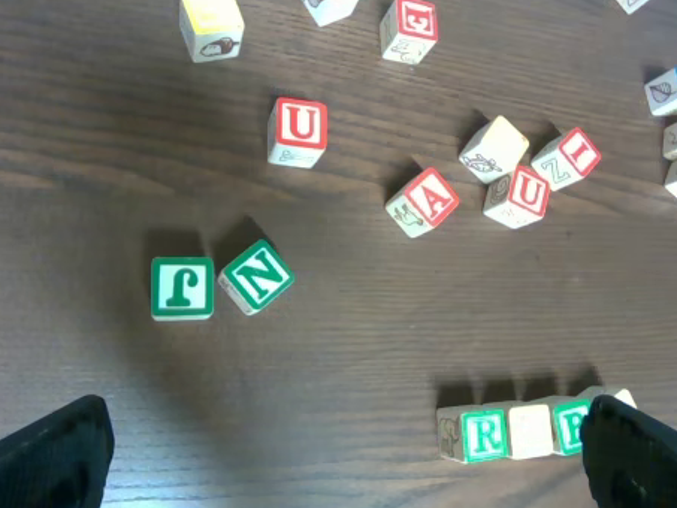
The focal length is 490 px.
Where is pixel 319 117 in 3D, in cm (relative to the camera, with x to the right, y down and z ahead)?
(-1.2, -8.2, 29.2)

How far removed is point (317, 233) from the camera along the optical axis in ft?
1.016

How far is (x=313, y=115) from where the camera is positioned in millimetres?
291

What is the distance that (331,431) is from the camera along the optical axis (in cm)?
28.8

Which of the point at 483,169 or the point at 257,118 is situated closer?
the point at 257,118

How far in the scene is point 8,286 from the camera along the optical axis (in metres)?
0.250

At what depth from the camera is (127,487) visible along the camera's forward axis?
0.817 feet

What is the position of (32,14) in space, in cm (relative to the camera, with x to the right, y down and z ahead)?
(-17.8, -13.9, 28.1)

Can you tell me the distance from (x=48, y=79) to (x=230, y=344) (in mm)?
184

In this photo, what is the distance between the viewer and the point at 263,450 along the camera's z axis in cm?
27.4

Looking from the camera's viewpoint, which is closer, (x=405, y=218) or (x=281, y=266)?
(x=281, y=266)

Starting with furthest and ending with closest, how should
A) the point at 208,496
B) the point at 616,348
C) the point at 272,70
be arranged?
the point at 616,348, the point at 272,70, the point at 208,496

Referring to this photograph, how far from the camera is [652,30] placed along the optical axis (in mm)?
458

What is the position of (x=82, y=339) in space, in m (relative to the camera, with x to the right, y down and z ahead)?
(-0.135, 0.045, 0.256)

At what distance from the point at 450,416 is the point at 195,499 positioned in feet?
0.503

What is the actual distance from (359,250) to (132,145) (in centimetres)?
15.1

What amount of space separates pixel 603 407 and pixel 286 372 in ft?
0.716

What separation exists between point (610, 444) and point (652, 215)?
39.9 centimetres

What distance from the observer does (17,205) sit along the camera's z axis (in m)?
0.259

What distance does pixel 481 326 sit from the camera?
13.16 inches

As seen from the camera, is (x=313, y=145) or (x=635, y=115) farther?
(x=635, y=115)

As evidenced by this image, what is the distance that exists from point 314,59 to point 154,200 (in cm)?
14.7

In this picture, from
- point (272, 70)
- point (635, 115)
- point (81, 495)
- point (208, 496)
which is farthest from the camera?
point (635, 115)
